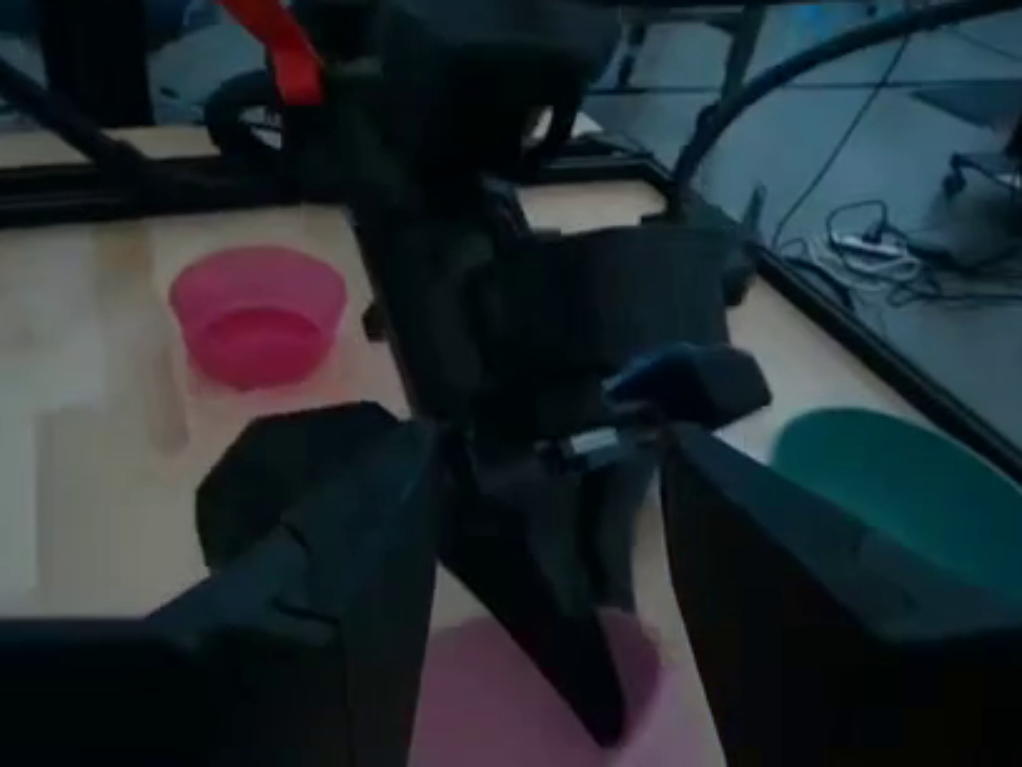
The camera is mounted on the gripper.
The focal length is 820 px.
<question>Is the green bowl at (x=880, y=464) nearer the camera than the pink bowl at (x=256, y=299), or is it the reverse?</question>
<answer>The green bowl, by the look of it.</answer>
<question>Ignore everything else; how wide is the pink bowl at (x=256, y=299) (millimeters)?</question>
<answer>That'd be about 111 millimeters.</answer>
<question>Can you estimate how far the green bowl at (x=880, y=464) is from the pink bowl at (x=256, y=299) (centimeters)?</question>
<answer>Around 43.7 centimeters, point to point.</answer>
